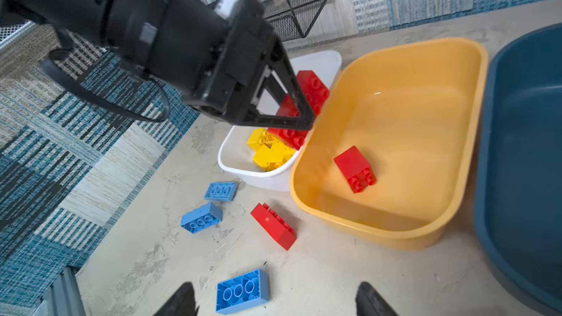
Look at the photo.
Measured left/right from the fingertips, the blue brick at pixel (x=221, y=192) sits 10.1 cm to the left.
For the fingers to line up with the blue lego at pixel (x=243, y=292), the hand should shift 4.0 cm to the left.
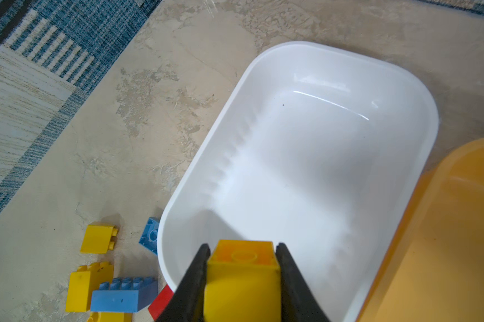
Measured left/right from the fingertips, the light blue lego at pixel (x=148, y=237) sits 11.7 cm to the left.
